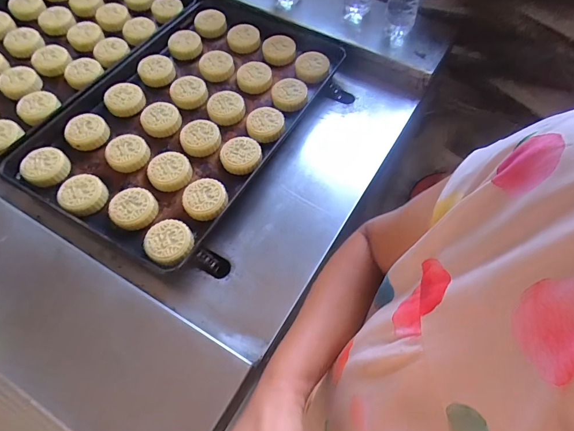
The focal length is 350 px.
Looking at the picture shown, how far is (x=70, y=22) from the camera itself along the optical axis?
32.98 inches

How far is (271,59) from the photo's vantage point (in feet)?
2.553

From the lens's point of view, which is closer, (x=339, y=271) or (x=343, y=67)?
(x=339, y=271)

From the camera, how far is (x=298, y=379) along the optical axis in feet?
0.901

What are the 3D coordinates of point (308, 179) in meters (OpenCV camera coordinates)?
(0.041, -0.066, 0.654)

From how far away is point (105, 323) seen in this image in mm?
490

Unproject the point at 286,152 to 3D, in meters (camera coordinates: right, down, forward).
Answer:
(0.000, -0.122, 0.683)

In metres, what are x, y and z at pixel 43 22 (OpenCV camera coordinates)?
(-0.543, -0.430, 0.823)

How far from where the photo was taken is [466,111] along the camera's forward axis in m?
1.003

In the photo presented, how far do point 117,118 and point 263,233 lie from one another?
386mm

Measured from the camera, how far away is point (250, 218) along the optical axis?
24.52 inches

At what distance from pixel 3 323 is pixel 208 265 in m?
0.285

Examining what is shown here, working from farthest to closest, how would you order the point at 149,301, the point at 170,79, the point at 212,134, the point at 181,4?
1. the point at 181,4
2. the point at 170,79
3. the point at 212,134
4. the point at 149,301

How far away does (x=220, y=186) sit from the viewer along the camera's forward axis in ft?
1.959

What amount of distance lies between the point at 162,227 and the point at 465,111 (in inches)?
35.67

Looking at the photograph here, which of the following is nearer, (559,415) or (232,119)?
(559,415)

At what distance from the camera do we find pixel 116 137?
2.148ft

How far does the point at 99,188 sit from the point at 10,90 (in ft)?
1.078

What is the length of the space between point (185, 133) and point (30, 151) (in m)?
0.267

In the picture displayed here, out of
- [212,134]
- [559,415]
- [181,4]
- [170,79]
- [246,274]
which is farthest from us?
[181,4]

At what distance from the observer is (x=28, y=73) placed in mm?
744

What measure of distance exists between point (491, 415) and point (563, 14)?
1087mm

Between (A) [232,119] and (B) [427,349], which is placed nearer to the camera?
(B) [427,349]
